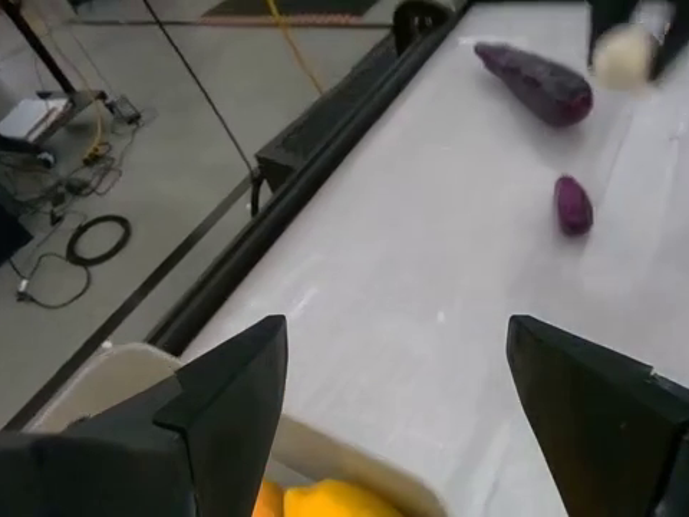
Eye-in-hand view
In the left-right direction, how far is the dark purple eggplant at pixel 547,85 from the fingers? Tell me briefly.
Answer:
Should be 14.8 cm to the right.
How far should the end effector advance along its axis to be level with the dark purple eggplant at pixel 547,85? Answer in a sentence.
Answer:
The dark purple eggplant at pixel 547,85 is 32.3 cm ahead.
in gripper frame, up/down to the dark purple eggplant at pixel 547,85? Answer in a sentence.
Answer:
Move 6.3 cm up.
